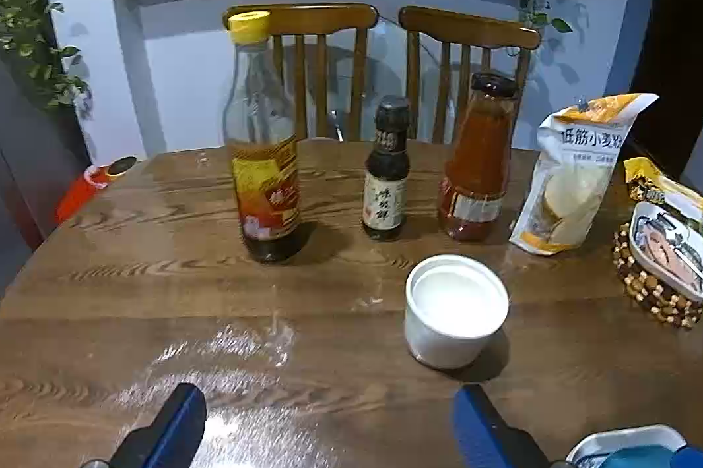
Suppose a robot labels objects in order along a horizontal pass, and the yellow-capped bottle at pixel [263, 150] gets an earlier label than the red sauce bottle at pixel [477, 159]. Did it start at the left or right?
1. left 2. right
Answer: 1.
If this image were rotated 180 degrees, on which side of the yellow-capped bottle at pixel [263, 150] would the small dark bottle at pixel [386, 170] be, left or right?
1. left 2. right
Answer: 1.
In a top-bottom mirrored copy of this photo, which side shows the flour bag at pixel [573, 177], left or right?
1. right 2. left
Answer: 1.
